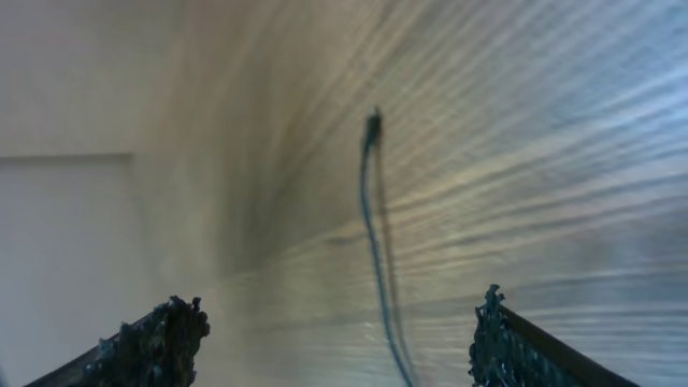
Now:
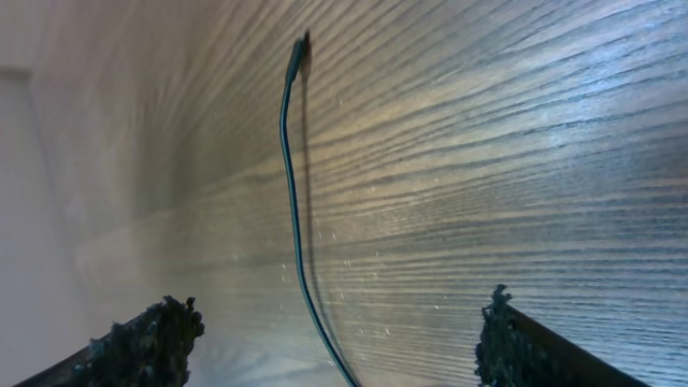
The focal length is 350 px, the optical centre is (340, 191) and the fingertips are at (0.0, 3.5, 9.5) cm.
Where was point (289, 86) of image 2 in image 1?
[363, 156]
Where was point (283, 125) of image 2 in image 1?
[360, 191]
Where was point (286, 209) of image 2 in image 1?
[368, 268]
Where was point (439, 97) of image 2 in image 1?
[513, 160]
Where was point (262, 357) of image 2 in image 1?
out of view
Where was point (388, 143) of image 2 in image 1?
[465, 205]
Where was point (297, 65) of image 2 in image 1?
[369, 137]
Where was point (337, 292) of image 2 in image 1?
[426, 352]
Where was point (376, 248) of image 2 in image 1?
[463, 307]
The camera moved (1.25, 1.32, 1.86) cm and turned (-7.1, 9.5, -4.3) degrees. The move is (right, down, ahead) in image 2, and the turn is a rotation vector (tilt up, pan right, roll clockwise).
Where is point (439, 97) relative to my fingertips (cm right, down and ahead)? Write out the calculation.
Match in image 1: (513, 160)
Lens distortion: small
With the camera's turn undone = (513, 160) rotated by (7.1, -9.5, 4.3) degrees = (451, 129)
Shift in y = 129 − 97 = 32 px
Pixels from centre = 129 − 191 = -62 px
Depth = (focal length × move down − pixels from centre × move ahead) / shift = (350 × 1.32 − (-62) × 1.86) / 32 = (462 − (-115.32)) / 32 = 577.32 / 32 = 18.0 cm
Right of the camera = (x − centre x) × depth / focal length = (439 − 340) × 18.0 / 350 = 5.1 cm
Down from the camera = (y − centre y) × depth / focal length = (97 − 191) × 18.0 / 350 = -4.8 cm
Offset = (right, down, depth) − fingertips = (5.1, -4.8, 18.0) − (0.0, 3.5, 9.5) = (5.1, -8.3, 8.5) cm
If I closed now, would that point be between the fingertips? no
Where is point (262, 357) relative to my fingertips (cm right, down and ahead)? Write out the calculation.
Match in image 1: out of view, so can't triangulate
Estimated depth ≈ 32.0 cm
Right of the camera = (x − centre x) × depth / focal length = (262 − 340) × 32.0 / 350 = -7.1 cm
Down from the camera = (y − centre y) × depth / focal length = (357 − 191) × 32.0 / 350 = 15.2 cm
Offset = (right, down, depth) − fingertips = (-7.1, 15.2, 32.0) − (0.0, 3.5, 9.5) = (-7.1, 11.7, 22.5) cm
If I closed now, would that point be between the fingertips? no
